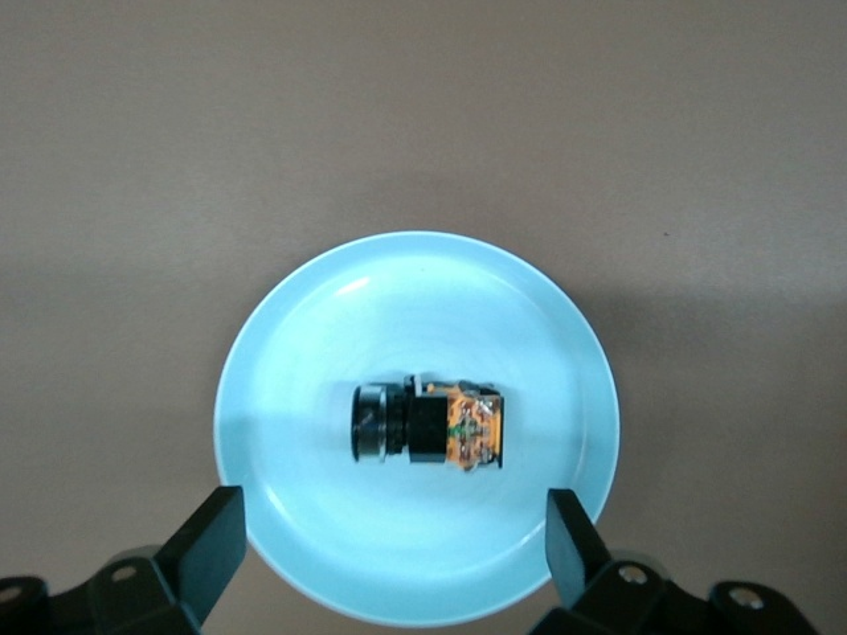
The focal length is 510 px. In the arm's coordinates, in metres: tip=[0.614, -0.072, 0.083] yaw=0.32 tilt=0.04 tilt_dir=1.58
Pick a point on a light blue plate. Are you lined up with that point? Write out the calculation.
Light blue plate: at (399, 543)
Spot straight below the gripper: (402, 458)
Offset right in the picture: about -0.004 m
Offset up in the picture: about -0.051 m
Picture right, in the arm's axes = (cos(yaw), sin(yaw)) = (cos(0.32), sin(0.32)) = (0.949, 0.315)
Picture up, in the arm's axes = (-sin(yaw), cos(yaw)) = (-0.315, 0.949)
Move = offset right * picture right + offset up * picture up = -0.004 * (0.949, 0.315) + (-0.051) * (-0.315, 0.949) = (0.012, -0.050) m
Target = tip + move = (0.614, -0.072) + (0.012, -0.050) = (0.626, -0.122) m
Length of the move = sqrt(0.012^2 + (-0.050)^2) = 0.051 m
Lined up (within 0.02 m)? 0.051 >= 0.02, so no
